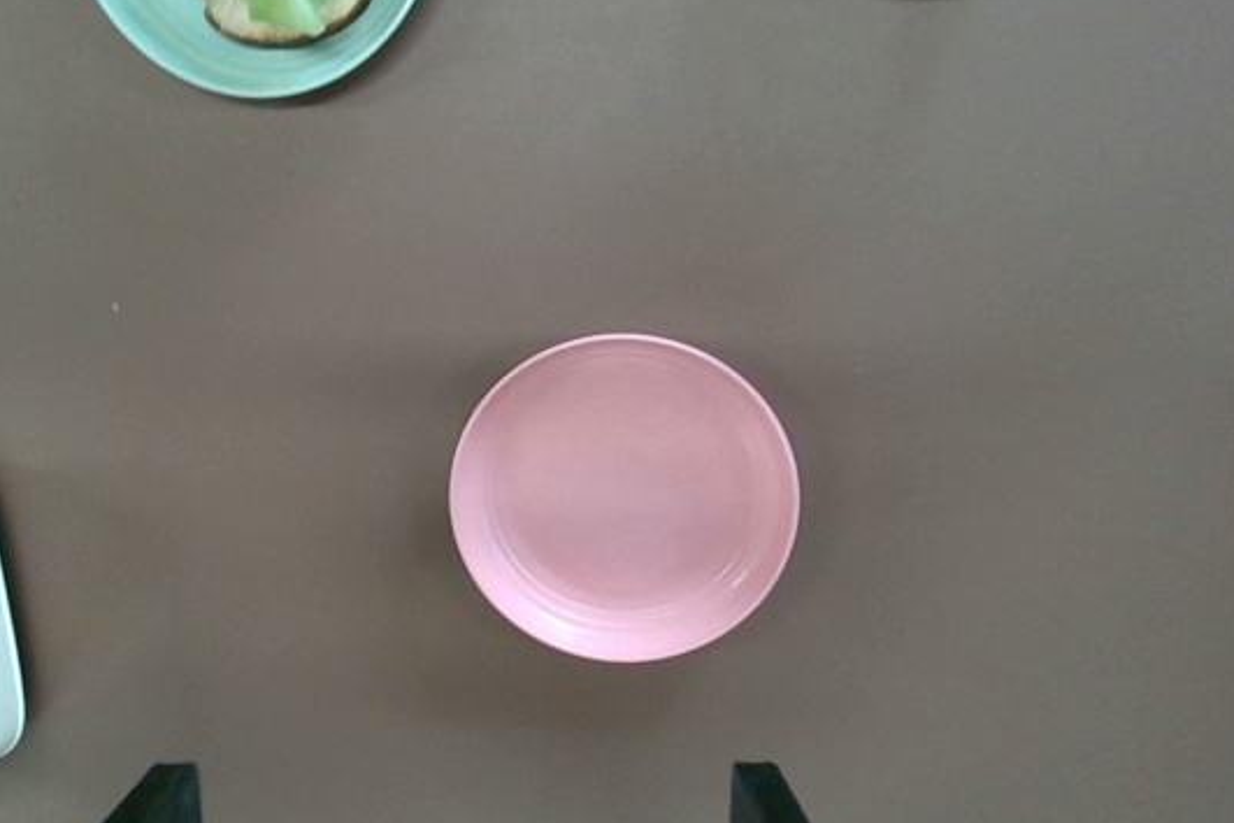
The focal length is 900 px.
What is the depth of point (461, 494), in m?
0.53
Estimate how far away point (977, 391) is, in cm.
49.6
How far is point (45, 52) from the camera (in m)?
0.51
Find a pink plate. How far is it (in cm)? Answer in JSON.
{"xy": [623, 473], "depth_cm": 53.3}
